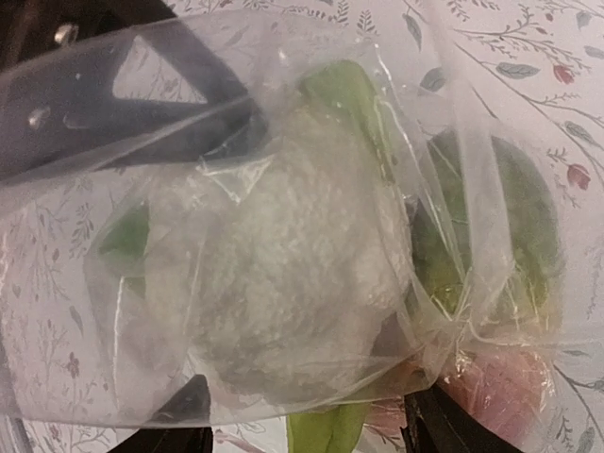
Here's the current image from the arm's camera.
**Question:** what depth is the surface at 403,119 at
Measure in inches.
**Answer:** Around 6.4in.

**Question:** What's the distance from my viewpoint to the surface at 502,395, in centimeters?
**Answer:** Estimated at 11.2cm.

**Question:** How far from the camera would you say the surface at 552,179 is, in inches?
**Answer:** Close to 5.2in.

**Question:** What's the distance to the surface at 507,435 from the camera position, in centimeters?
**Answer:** Estimated at 10.5cm.

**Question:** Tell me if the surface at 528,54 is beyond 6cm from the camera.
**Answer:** Yes.

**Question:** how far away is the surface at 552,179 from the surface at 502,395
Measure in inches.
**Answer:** The distance is about 4.3in.

